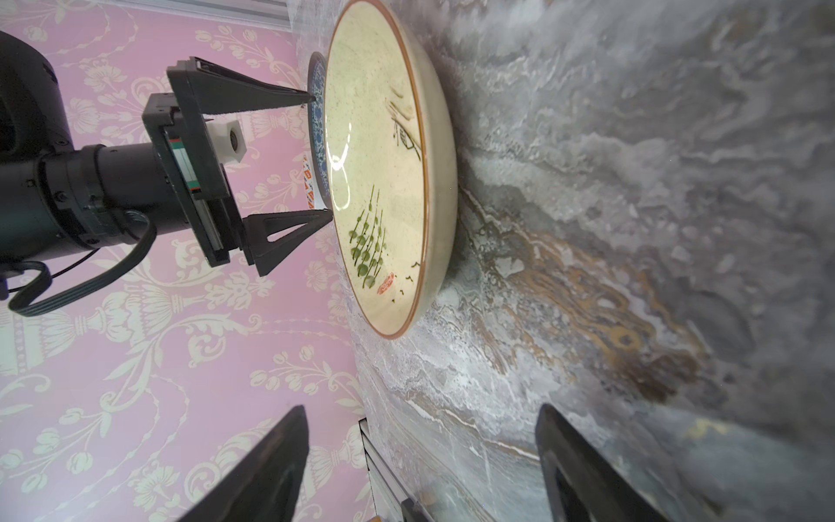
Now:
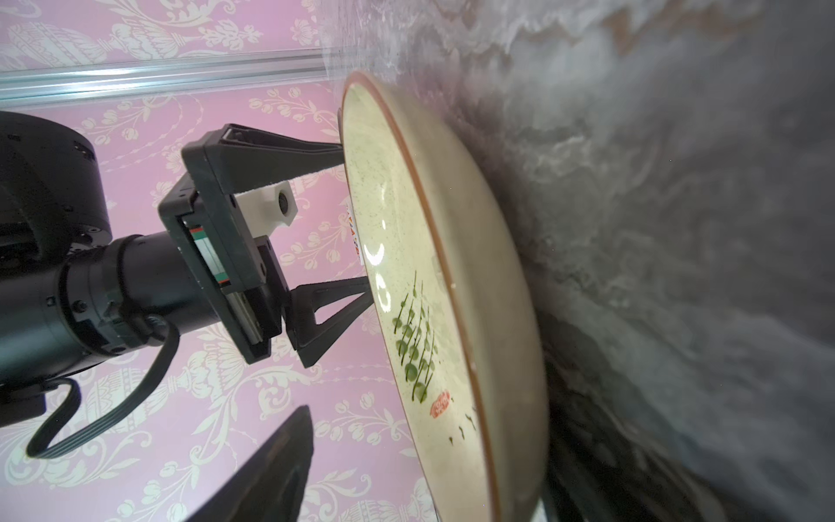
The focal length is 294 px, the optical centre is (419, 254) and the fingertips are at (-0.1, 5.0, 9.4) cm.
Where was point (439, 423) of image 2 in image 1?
[383, 296]
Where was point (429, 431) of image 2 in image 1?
[375, 303]
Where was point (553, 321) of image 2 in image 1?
[495, 188]
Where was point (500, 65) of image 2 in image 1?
[479, 12]
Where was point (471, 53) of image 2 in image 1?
[459, 4]
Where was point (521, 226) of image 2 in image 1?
[481, 127]
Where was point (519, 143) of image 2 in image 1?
[486, 67]
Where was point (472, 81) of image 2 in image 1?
[457, 25]
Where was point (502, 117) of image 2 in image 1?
[476, 50]
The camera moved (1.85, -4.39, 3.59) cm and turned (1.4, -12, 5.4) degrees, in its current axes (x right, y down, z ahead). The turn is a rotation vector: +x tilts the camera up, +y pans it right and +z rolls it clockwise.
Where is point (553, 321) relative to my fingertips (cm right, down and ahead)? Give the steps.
Same point in image 1: (495, 188)
Lens distortion: small
With the camera's turn undone = (495, 188) rotated by (-1.4, 12, -5.4) degrees = (558, 180)
Parallax in y = 180 - 321 = -141 px
Pixels from centre = 180 - 254 = -74 px
Depth = (focal length * move down - pixels from centre * move ahead) / parallax = (294 * (-4.39) - (-74) * 3.59) / (-141) = (-1290.66 - (-265.66)) / (-141) = -1025 / (-141) = 7.3 cm
Right of the camera = (x - centre x) * depth / focal length = (553 - 419) * 7.3 / 294 = 3.3 cm
Down from the camera = (y - centre y) * depth / focal length = (321 - 254) * 7.3 / 294 = 1.7 cm
Offset = (right, down, depth) - fingertips = (3.3, 1.7, 7.3) - (-0.1, 5.0, 9.4) = (3.4, -3.3, -2.1) cm
Between the fingers? no
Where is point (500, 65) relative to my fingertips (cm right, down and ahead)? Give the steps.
Same point in image 1: (479, 12)
Lens distortion: small, but non-square pixels can throw off triangulation
Estimated depth: about 7.6 cm
Right of the camera: about 2.1 cm
Down from the camera: about -4.6 cm
Offset = (right, down, depth) - fingertips = (2.1, -4.6, 7.6) - (-0.1, 5.0, 9.4) = (2.2, -9.6, -1.8) cm
Between the fingers? no
